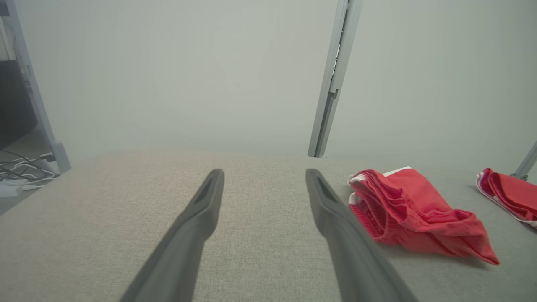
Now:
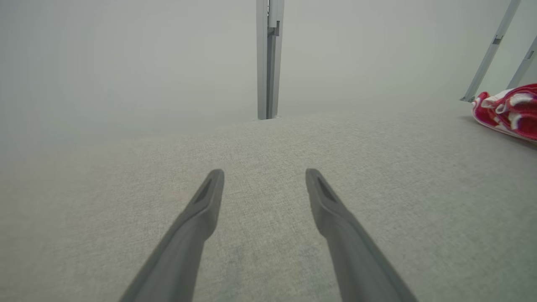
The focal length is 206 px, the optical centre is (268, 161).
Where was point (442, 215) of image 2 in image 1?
hidden
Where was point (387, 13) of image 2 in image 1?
[432, 92]
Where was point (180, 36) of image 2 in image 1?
[267, 91]
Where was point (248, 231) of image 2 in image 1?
[293, 208]
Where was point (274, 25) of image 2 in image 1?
[334, 91]
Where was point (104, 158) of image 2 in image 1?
[219, 160]
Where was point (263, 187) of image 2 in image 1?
[304, 193]
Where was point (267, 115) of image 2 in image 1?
[315, 154]
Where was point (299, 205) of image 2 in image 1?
hidden
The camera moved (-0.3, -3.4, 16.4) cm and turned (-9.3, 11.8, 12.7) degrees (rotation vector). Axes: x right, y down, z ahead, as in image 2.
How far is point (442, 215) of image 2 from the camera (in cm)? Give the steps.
In image 1: hidden, so can't triangulate
Depth ~ 16.0 cm
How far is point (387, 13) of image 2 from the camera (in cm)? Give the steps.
In image 1: (432, 92)
Lens distortion: too large to triangulate
Depth ~ 59.5 cm
